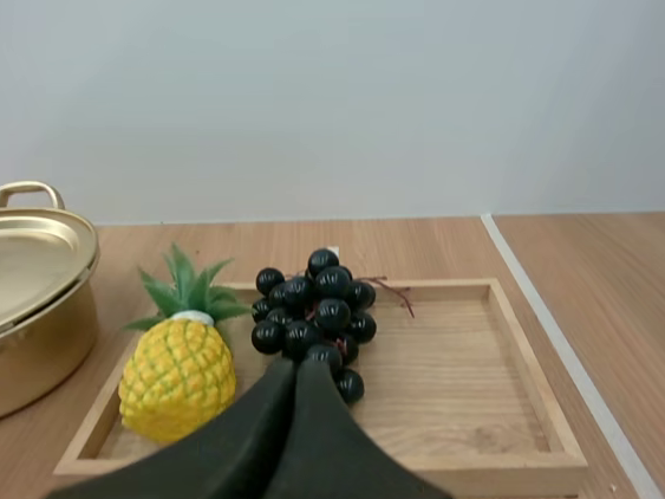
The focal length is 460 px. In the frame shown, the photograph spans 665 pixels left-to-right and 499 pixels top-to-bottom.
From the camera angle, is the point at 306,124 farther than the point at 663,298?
Yes

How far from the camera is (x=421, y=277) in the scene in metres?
0.42

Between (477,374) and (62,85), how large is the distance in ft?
1.47

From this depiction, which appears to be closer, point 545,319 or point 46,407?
point 46,407

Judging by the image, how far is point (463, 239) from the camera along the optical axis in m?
0.48

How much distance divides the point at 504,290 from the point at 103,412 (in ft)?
1.04

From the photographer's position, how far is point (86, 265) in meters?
0.33

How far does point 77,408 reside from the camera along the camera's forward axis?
0.31m

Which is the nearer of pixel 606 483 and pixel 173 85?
pixel 606 483

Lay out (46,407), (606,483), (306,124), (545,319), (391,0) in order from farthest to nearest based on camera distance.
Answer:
1. (306,124)
2. (391,0)
3. (545,319)
4. (46,407)
5. (606,483)

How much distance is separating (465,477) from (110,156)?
0.44m

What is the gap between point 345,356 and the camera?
29.5 centimetres

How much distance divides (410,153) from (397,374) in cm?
25.9

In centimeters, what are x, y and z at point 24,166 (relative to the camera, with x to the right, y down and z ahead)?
(-31.6, -8.5, 48.3)

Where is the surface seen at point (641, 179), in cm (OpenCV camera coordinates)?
(34.7, -7.9, 49.8)

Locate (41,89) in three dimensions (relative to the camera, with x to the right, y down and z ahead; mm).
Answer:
(-273, -151, 443)

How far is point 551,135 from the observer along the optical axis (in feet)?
1.56

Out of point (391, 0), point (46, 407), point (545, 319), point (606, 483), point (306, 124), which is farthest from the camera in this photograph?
point (306, 124)

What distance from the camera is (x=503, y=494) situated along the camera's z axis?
0.23m

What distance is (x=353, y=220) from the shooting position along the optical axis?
1.717ft

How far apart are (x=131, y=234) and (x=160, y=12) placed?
0.23 metres

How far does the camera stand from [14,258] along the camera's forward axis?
1.109ft

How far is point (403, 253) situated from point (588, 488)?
26.2 centimetres
